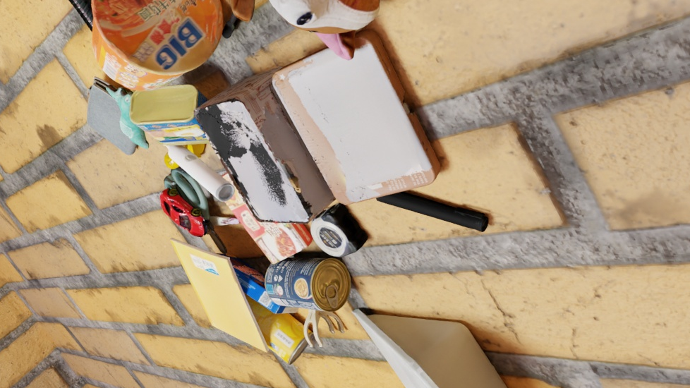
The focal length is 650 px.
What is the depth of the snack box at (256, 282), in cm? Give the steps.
Endpoints: (228, 257), (283, 313)
Real size ~ 12.8 cm
Size in pixels = sqrt((283 - 228)**2 + (313 - 257)**2) = 78 px
Depth = focal length * real size / size in pixels = 650 * 12.8 / 78 = 106.7 cm
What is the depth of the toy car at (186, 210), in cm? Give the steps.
Endpoints: (160, 193), (206, 234)
Real size ~ 10.1 cm
Size in pixels = sqrt((206 - 160)**2 + (234 - 193)**2) = 62 px
Depth = focal length * real size / size in pixels = 650 * 10.1 / 62 = 105.9 cm
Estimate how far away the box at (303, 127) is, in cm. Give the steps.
Endpoints: (230, 173), (407, 103)
Real size ~ 21.9 cm
Size in pixels = sqrt((407 - 230)**2 + (173 - 103)**2) = 190 px
Depth = focal length * real size / size in pixels = 650 * 21.9 / 190 = 74.9 cm
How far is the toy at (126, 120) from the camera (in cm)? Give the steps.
Endpoints: (119, 87), (139, 147)
Real size ~ 9.5 cm
Size in pixels = sqrt((139 - 119)**2 + (147 - 87)**2) = 63 px
Depth = focal length * real size / size in pixels = 650 * 9.5 / 63 = 98.0 cm
